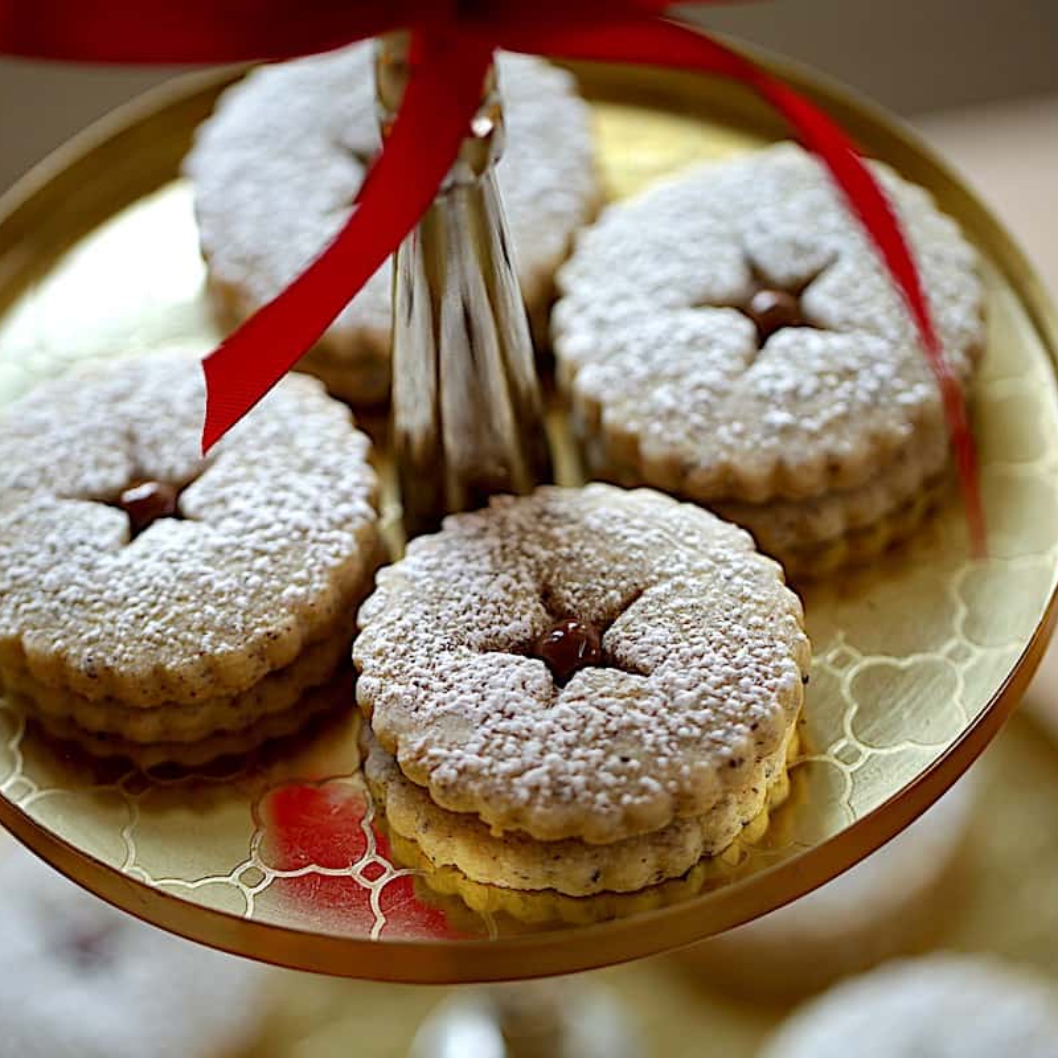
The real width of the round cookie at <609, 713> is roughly 6.2 cm.
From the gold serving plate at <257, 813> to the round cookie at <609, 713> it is 5.4 cm.
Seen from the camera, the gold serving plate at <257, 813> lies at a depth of 40.7 cm.
